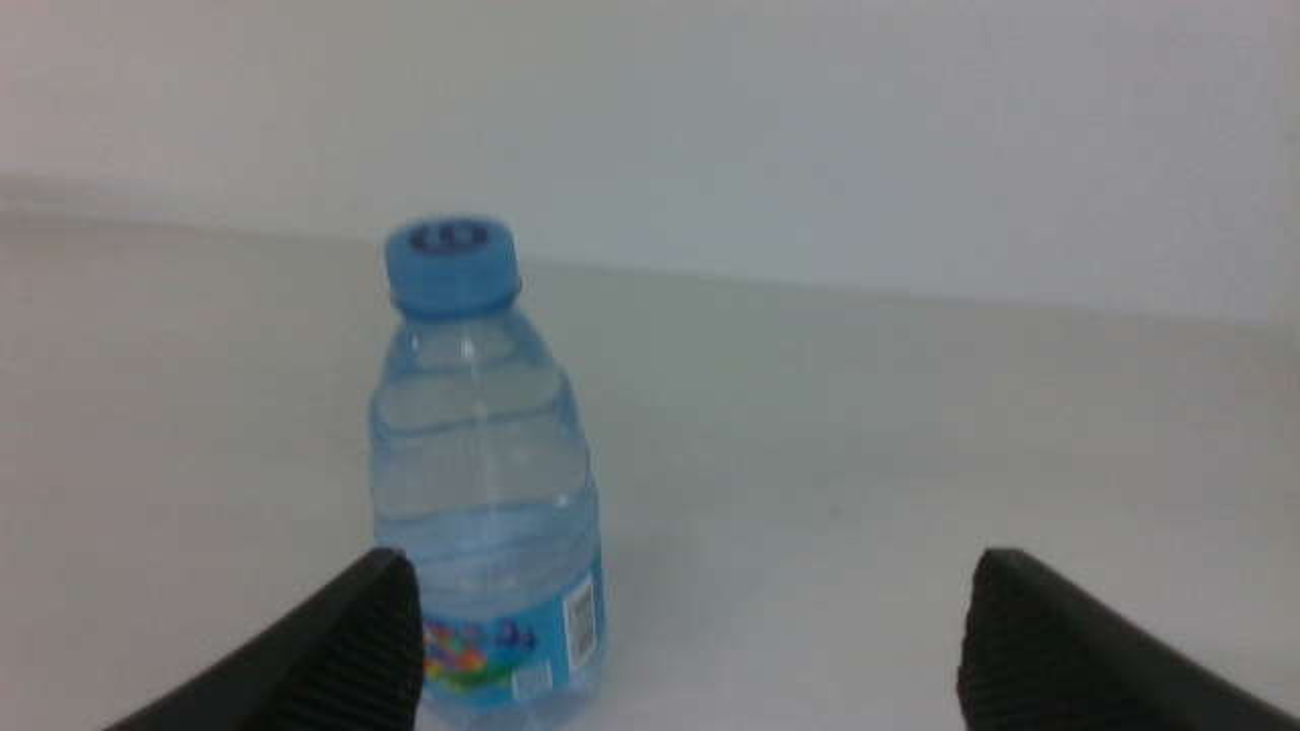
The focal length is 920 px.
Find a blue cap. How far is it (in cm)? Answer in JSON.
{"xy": [449, 254], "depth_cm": 21.6}
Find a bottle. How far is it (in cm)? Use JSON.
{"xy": [480, 468], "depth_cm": 23.9}
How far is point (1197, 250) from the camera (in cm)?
52.3
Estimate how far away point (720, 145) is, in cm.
55.3
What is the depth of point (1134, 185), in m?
0.513
